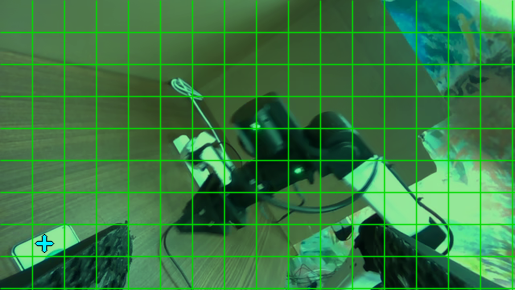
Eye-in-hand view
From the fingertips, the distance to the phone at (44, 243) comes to 352 millimetres.
